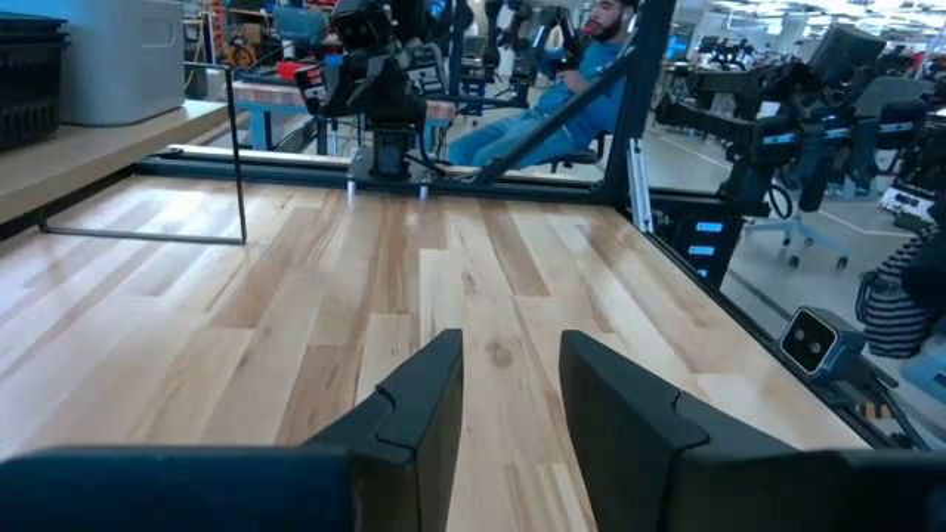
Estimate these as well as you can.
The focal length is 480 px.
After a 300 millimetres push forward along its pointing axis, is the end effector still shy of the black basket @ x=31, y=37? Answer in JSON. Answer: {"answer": false}
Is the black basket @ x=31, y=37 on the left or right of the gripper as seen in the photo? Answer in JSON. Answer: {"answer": "left"}
